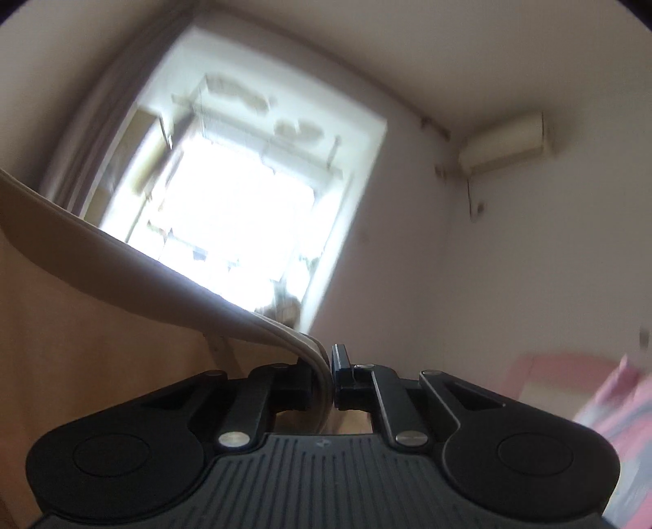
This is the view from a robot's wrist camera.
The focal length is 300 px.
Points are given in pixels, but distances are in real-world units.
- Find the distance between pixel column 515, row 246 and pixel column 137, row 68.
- 240 cm
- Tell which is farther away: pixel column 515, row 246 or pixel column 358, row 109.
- pixel column 358, row 109
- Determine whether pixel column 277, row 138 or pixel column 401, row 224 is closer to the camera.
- pixel column 401, row 224
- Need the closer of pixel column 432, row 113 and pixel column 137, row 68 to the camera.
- pixel column 137, row 68
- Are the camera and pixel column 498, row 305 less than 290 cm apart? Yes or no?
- yes
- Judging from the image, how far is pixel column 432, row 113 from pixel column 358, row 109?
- 57 cm
